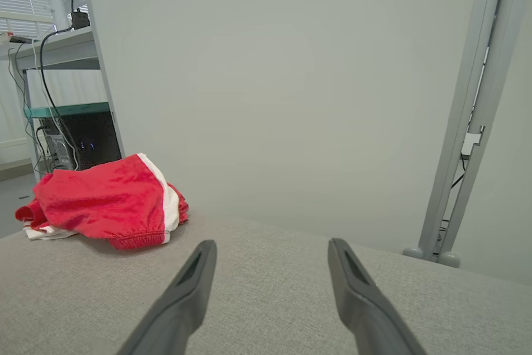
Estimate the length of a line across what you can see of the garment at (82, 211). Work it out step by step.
True size: about 24.7 cm
Endpoints: (24, 223), (181, 193)
Size in the image = sqrt((181 - 24)^2 + (223 - 193)^2) = 160 px
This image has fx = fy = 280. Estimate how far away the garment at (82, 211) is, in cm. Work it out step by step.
Depth = focal length * true size / size in the image = 280 * 24.7 / 160 = 43.2 cm
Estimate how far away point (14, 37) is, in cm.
111.5
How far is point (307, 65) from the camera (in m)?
0.57
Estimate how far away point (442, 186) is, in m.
0.54
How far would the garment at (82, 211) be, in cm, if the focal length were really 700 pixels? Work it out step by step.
Depth = focal length * true size / size in the image = 700 * 24.7 / 160 = 108.1 cm
